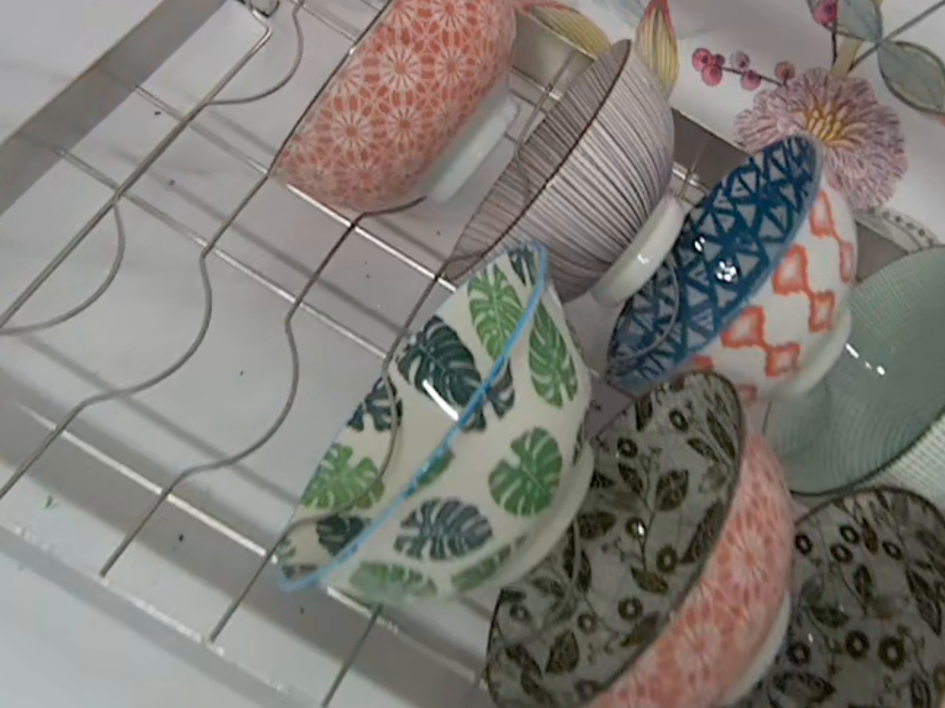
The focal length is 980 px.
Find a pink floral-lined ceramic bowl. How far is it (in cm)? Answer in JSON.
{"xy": [398, 133], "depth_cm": 33.4}
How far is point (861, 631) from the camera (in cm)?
34.9
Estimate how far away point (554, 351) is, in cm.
27.4
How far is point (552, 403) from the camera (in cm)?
27.0
